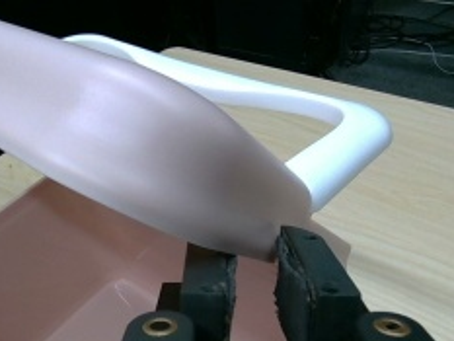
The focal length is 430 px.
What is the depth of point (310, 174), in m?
0.144
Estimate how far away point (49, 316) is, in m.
0.343
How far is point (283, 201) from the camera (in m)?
0.101
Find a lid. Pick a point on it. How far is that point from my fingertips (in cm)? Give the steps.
Where the fingertips would meet: at (248, 258), depth: about 11.2 cm
Lid: at (96, 125), depth: about 7.6 cm
Ahead = object depth - fingertip depth = 7.6 - 11.2 = -3.6 cm
Right of the fingertips: about -3.0 cm
Down from the fingertips: about -2.6 cm
Total distance = sqrt(ahead^2 + right^2 + down^2) = sqrt((-3.6)^2 + (-3.0)^2 + (-2.6)^2) = 5.4 cm
